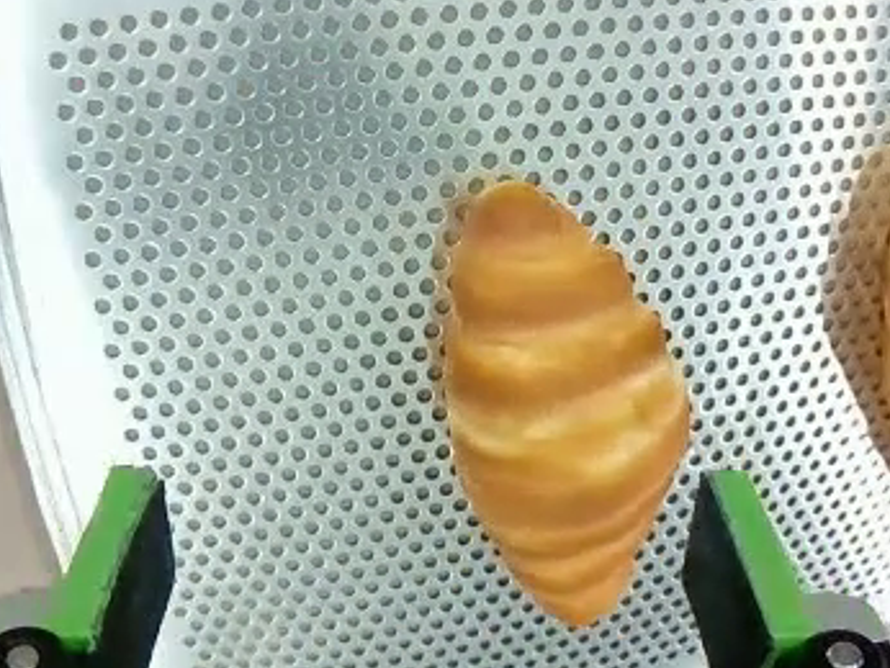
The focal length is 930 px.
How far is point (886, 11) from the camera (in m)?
0.266
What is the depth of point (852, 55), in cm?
26.9
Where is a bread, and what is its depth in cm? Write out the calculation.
Location: (567, 394)
Endpoints: (448, 404), (688, 404)
Size in pixels = 688 - 448 = 240 px
Real size ≈ 6.7 cm
Distance from the camera = focal length * real size / size in pixels = 930 * 6.7 / 240 = 26.0 cm
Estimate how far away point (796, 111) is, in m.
0.270
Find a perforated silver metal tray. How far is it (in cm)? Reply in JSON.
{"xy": [222, 114], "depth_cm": 24.3}
